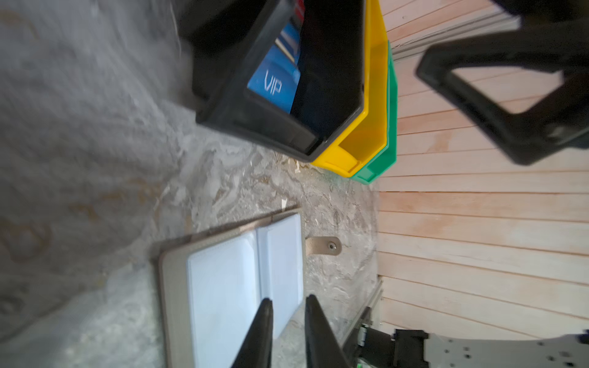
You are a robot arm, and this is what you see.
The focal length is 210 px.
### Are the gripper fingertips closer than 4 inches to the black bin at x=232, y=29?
No

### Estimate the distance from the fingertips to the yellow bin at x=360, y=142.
Approximately 248 millimetres

